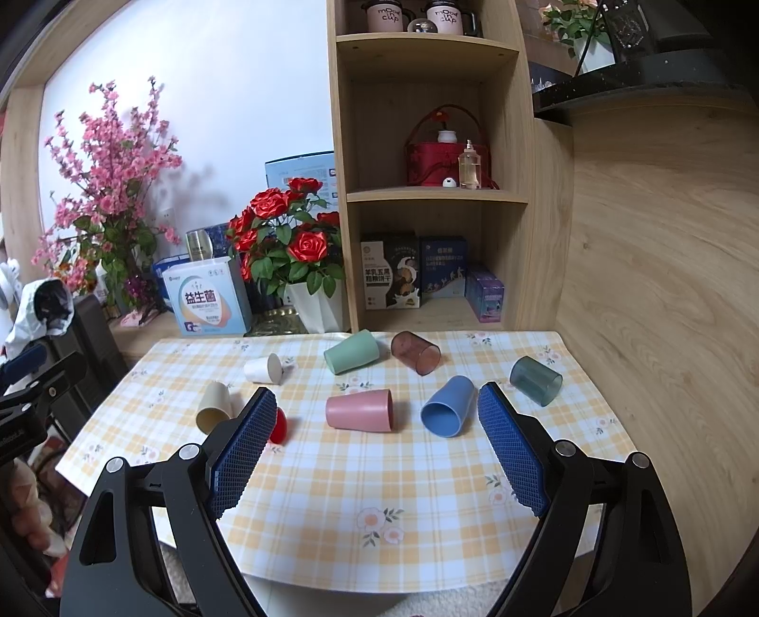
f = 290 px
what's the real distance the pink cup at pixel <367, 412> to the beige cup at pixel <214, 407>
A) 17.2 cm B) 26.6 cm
B
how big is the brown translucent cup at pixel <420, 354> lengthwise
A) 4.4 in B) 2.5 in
A
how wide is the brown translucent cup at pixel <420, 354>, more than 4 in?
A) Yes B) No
B
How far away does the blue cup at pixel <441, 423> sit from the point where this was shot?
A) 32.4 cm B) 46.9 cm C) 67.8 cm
B
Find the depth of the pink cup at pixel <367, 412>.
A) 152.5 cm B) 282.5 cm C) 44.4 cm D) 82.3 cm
C
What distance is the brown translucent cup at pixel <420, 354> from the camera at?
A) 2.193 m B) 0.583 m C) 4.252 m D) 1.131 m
B
